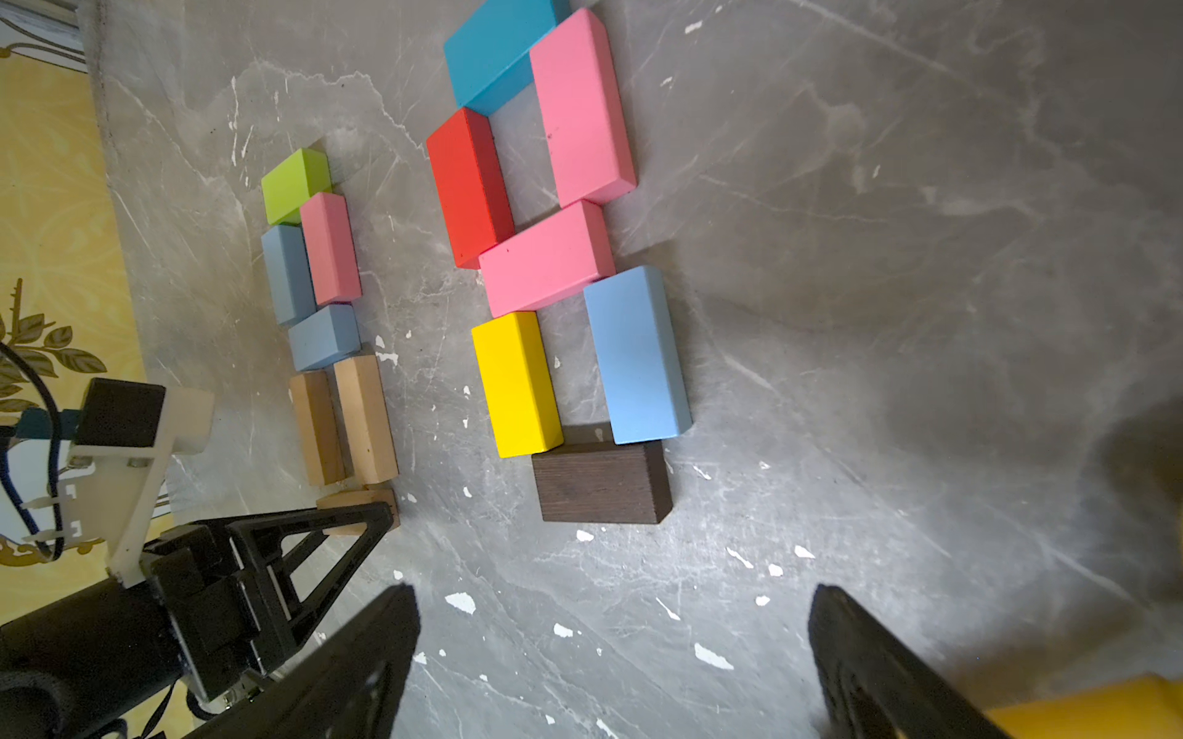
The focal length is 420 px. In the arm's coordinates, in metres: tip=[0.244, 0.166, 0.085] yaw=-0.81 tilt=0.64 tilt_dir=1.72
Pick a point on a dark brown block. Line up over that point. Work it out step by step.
Dark brown block: at (601, 483)
Spot straight below the gripper: (712, 490)
Error right in the picture ≈ -0.042 m
Error up in the picture ≈ -0.002 m
Picture right, in the arm's axes = (cos(yaw), sin(yaw)) = (cos(-0.81), sin(-0.81)) = (0.689, -0.724)
Picture up, in the arm's axes = (-sin(yaw), cos(yaw)) = (0.724, 0.689)
Move = error right × picture right + error up × picture up = -0.042 × (0.689, -0.724) + (-0.002) × (0.724, 0.689) = (-0.030, 0.029) m
Target = tip + move = (0.244, 0.166) + (-0.030, 0.029) = (0.214, 0.195) m
Distance to move = √((-0.030)² + 0.029²) = 0.042 m
Lined up to begin with (within 0.02 m)? 0.042 ≥ 0.02, so no
